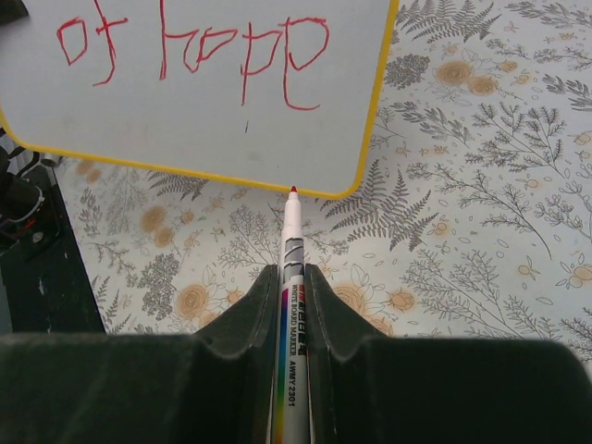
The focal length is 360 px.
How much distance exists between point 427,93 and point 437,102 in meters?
0.019

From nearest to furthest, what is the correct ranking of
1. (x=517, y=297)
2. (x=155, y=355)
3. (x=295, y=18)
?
1. (x=155, y=355)
2. (x=295, y=18)
3. (x=517, y=297)

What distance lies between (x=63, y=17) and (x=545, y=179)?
43.9 cm

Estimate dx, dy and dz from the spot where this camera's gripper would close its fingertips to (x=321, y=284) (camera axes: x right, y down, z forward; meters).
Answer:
(0.010, 0.001, -0.026)

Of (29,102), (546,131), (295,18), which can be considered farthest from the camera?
(546,131)

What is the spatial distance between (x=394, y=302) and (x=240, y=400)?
0.984ft

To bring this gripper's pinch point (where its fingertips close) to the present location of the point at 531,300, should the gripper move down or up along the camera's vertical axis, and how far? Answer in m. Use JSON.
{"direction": "down", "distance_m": 0.042}

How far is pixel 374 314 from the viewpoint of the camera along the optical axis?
0.335 m

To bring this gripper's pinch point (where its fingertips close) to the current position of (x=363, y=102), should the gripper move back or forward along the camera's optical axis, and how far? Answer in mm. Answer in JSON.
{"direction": "forward", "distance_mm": 127}

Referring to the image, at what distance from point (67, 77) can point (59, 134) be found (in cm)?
5.7

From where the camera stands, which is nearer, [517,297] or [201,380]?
[201,380]

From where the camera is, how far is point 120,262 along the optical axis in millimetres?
471

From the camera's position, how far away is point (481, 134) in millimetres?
386

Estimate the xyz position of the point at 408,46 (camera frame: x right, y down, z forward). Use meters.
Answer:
(0.150, -0.241, 0.484)

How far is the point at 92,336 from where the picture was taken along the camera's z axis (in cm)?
3.5

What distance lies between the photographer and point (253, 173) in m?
0.324

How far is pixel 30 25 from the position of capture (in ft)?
0.945

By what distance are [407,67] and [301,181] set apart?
0.263m

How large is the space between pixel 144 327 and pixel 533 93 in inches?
19.74

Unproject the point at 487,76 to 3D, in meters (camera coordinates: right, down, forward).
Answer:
(0.222, -0.174, 0.419)

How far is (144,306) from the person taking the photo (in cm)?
42.5

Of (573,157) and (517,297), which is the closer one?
(517,297)

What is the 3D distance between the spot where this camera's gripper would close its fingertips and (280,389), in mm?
56

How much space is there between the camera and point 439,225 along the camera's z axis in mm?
354

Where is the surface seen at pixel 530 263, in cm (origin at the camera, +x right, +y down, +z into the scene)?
(20.2, 3.2, 31.1)

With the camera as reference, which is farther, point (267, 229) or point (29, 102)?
point (267, 229)

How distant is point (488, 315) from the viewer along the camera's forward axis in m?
0.303
